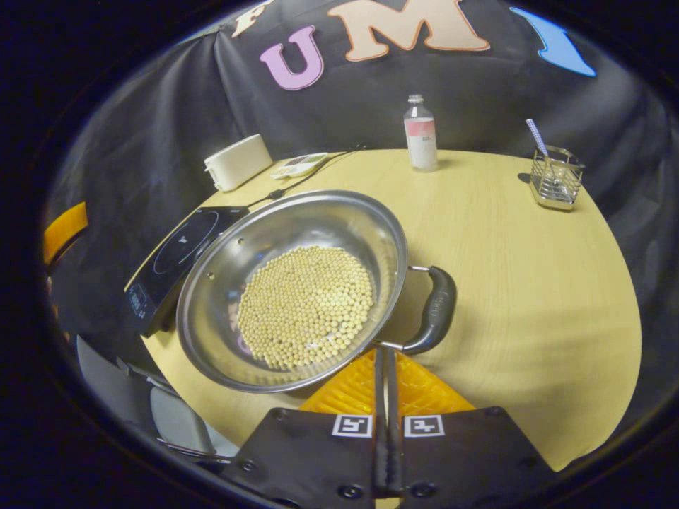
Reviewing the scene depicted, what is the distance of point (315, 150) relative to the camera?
2.489ft

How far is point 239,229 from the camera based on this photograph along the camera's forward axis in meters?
0.317

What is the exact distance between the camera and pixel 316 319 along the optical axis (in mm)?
236

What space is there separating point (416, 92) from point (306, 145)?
0.454 metres

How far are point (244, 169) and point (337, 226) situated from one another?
606 millimetres

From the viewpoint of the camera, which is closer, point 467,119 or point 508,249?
point 508,249

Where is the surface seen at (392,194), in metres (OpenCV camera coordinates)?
(0.096, -0.130, 0.403)

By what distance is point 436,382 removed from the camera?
0.313 ft

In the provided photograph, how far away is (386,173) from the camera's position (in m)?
0.477

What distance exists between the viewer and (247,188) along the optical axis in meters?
0.685

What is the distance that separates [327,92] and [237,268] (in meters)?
0.637

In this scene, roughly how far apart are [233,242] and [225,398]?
242 millimetres

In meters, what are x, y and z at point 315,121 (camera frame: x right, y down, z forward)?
(-0.106, -0.511, 0.650)

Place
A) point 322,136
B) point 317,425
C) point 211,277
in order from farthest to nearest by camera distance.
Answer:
point 322,136 → point 211,277 → point 317,425

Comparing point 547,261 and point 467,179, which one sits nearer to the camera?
point 547,261

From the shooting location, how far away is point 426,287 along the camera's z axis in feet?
0.779

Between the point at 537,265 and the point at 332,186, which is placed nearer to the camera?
the point at 537,265

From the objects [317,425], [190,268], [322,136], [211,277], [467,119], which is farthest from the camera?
[322,136]

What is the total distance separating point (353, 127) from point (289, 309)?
0.640m

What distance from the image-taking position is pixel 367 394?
92mm

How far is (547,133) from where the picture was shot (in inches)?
11.74

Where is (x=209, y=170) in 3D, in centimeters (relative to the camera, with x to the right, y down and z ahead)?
(-46.4, -32.3, 63.8)

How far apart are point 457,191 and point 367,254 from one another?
9.41 inches
